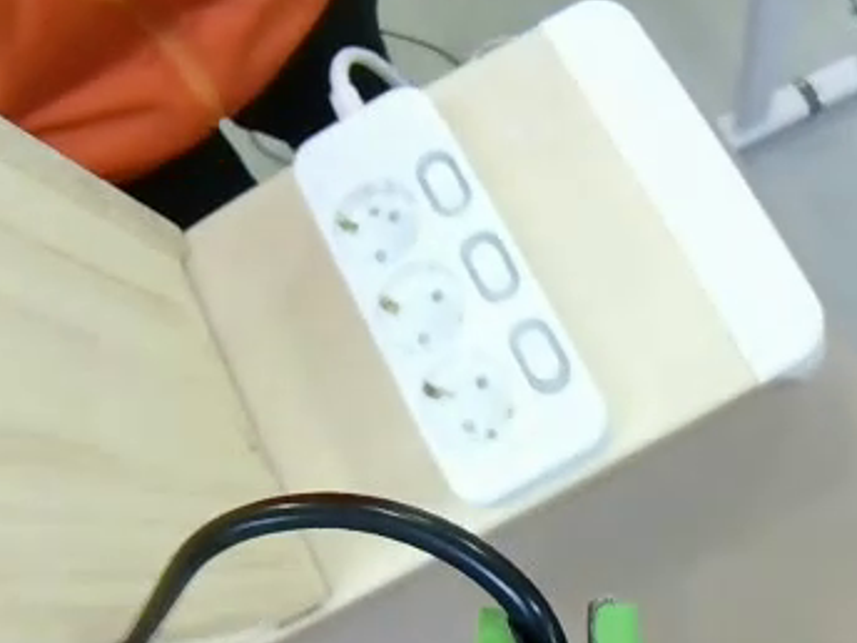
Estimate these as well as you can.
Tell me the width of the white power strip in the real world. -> 0.067 m
